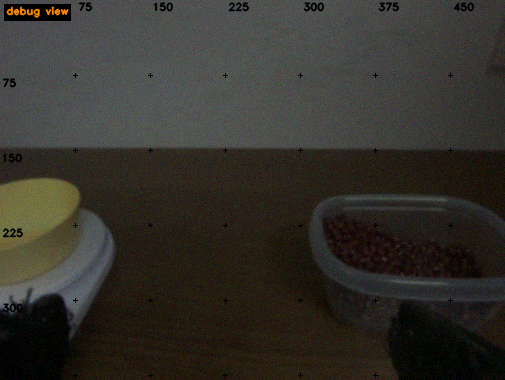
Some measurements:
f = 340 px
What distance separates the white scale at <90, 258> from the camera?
318 millimetres.
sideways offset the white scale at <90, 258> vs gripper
Left by 136 millimetres.
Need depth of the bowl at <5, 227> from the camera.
345 millimetres.
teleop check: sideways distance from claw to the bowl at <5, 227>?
Left by 234 millimetres.
